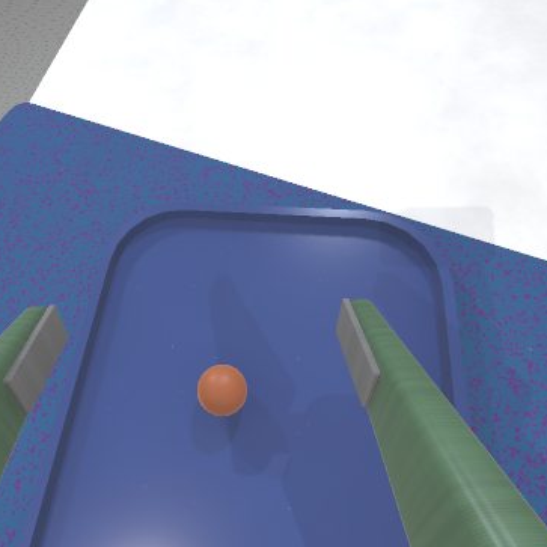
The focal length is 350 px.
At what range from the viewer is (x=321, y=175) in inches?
10.19

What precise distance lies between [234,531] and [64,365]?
0.132m

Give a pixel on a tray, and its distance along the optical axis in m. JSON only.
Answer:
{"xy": [241, 507], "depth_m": 0.167}

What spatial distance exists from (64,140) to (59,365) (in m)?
0.184

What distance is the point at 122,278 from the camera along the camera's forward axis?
21.9 centimetres

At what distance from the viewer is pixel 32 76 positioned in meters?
1.693

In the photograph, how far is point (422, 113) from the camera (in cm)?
28.3

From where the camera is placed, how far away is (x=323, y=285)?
8.62 inches

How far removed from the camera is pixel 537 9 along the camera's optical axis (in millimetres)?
332

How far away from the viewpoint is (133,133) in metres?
0.277

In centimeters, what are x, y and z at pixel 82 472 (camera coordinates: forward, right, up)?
(17.0, -10.1, -10.5)

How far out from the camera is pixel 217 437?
7.08 inches

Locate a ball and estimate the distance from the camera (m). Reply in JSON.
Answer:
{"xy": [222, 391], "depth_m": 0.166}

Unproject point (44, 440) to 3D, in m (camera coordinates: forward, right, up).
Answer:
(0.179, -0.127, -0.093)

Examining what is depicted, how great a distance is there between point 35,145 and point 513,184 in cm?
35.0
